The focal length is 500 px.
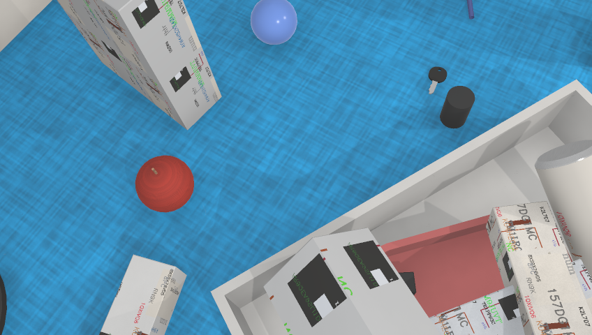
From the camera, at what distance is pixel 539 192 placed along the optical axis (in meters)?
0.517

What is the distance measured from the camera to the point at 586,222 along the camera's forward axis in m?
0.406

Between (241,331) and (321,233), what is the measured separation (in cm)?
10.7

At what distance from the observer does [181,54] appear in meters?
0.497

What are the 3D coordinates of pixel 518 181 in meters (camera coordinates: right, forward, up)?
(0.233, 0.524, -0.014)

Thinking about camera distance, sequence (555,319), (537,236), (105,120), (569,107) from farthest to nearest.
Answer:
(105,120), (569,107), (537,236), (555,319)

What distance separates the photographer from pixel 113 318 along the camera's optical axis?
0.463 metres

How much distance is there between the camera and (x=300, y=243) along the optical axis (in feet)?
1.449

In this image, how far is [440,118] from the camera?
0.562 meters

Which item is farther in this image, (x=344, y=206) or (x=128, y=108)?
(x=128, y=108)

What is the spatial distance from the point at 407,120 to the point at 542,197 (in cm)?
16.2

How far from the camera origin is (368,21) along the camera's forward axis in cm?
63.1

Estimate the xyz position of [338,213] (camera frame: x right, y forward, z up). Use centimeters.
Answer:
(4.5, 52.9, -4.8)

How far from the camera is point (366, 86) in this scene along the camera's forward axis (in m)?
0.591

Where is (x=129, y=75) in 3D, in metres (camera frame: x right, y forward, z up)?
(-0.191, 0.575, 0.106)

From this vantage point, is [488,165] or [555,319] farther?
[488,165]

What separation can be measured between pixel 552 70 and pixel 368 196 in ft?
0.870

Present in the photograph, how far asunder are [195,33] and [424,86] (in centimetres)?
26.8

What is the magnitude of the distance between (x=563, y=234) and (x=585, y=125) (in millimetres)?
130

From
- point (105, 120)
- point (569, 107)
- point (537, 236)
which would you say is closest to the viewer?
point (537, 236)

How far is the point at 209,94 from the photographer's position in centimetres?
57.7

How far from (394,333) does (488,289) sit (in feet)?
0.558
